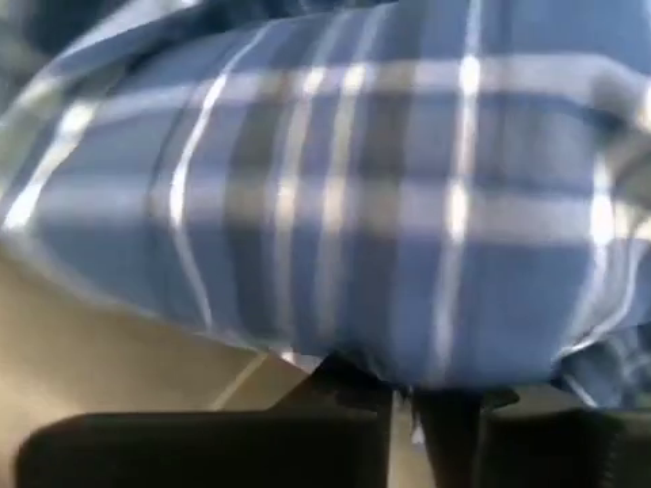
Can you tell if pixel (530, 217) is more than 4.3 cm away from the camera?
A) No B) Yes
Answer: B) Yes
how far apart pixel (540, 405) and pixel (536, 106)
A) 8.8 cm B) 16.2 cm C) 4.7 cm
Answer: C) 4.7 cm
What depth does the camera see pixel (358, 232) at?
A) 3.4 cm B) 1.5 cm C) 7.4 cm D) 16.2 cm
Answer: C) 7.4 cm
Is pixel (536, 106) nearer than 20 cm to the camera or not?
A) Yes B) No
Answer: A) Yes
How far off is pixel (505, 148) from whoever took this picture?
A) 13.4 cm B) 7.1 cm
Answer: B) 7.1 cm
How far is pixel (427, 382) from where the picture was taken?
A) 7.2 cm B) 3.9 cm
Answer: A) 7.2 cm
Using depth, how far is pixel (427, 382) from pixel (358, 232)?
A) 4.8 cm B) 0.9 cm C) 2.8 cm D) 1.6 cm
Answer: C) 2.8 cm
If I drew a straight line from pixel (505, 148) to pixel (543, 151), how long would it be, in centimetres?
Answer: 0.6 cm.
